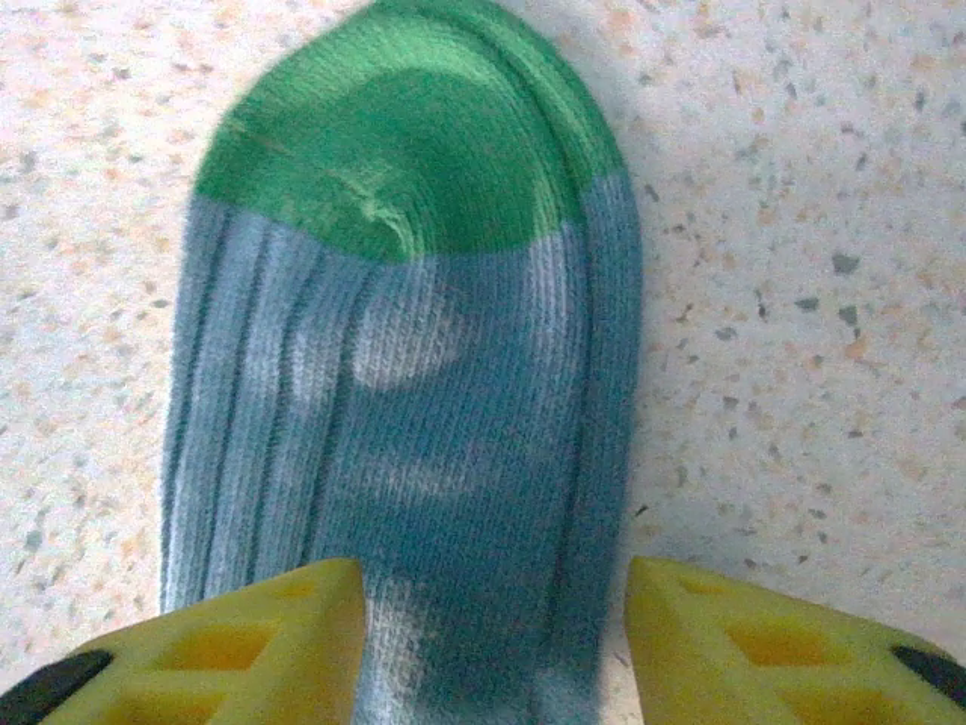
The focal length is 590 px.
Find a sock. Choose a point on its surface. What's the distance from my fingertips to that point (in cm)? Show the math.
Where the fingertips would meet: pixel (494, 588), depth ~ 9.3 cm
Sock: pixel (408, 320), depth ~ 11.0 cm
Ahead = object depth - fingertip depth = 11.0 - 9.3 = 1.7 cm
Right of the fingertips ~ -1.6 cm
Down from the fingertips ~ -4.3 cm
Distance = sqrt(ahead**2 + right**2 + down**2) = sqrt(1.7**2 + (-1.6)**2 + (-4.3)**2) = 4.9 cm
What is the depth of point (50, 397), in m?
0.128
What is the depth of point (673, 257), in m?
0.106
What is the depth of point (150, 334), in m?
0.125
